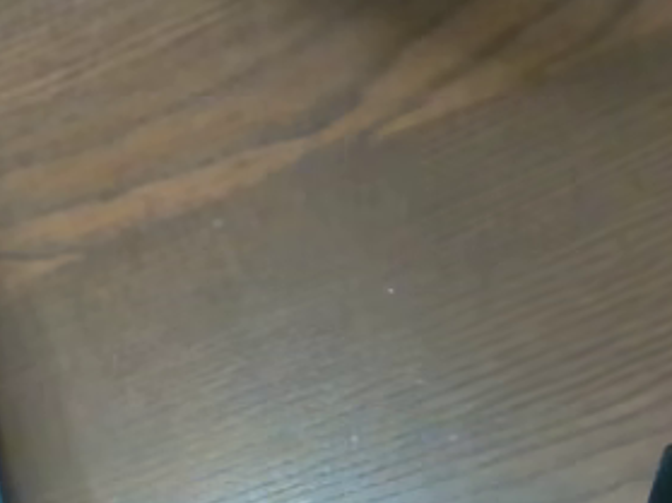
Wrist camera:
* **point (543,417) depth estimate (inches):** 13
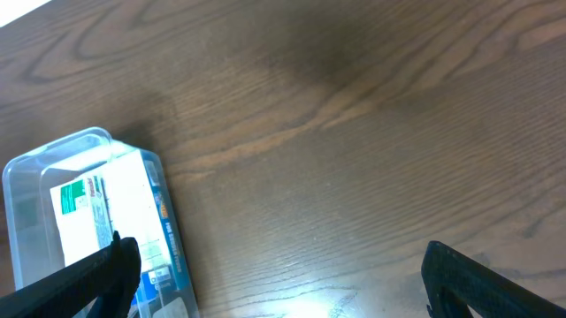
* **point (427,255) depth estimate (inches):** 4
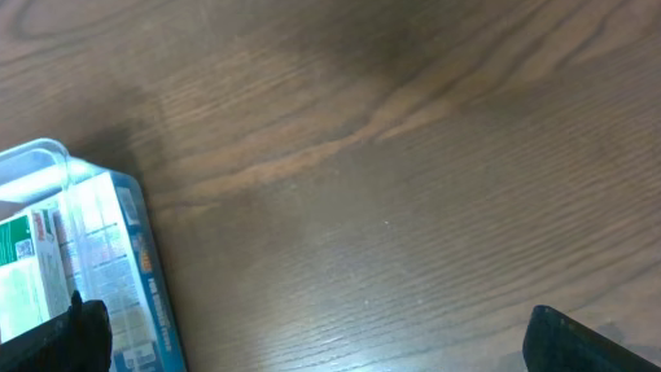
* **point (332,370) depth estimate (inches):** 13
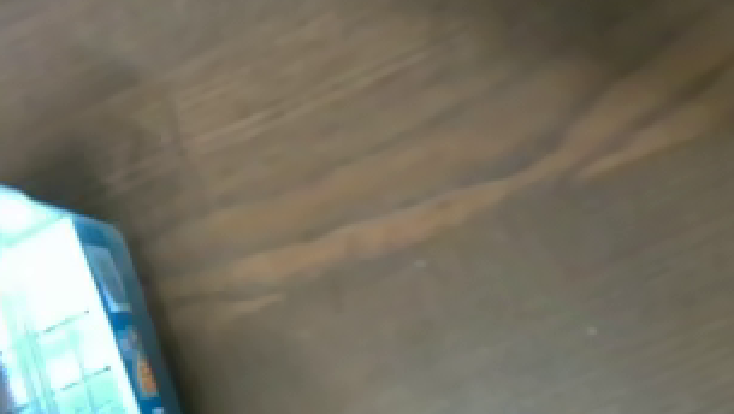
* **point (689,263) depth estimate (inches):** 12
